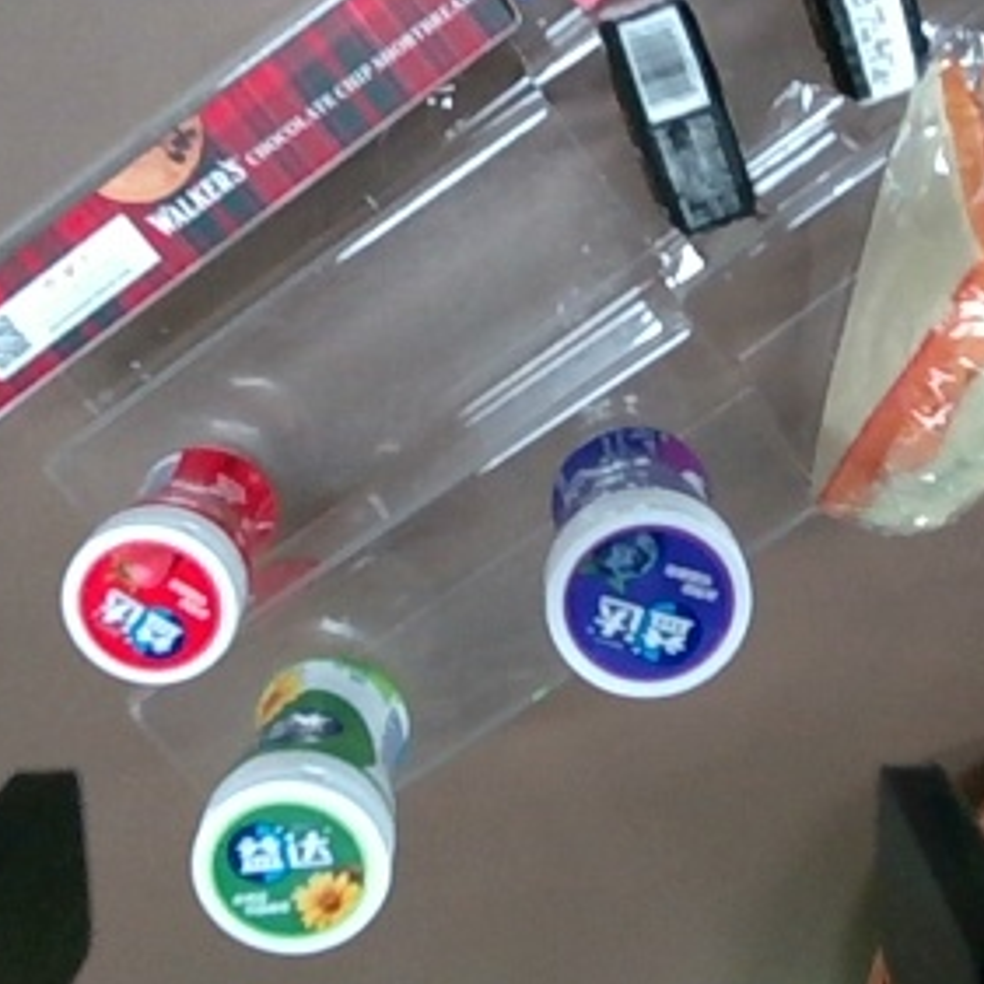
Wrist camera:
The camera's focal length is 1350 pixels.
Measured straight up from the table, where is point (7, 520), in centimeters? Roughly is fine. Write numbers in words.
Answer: Zero centimetres.
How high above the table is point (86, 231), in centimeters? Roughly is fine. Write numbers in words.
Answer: Eleven centimetres.
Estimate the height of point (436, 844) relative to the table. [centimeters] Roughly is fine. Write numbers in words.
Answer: Zero centimetres.
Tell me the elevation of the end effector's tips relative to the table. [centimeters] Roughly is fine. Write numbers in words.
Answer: Forty-two centimetres.
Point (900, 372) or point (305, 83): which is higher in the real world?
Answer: Point (900, 372).
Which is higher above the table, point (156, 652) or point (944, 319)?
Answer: Point (944, 319).
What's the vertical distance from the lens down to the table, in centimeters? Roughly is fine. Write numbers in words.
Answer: Fifty-six centimetres.
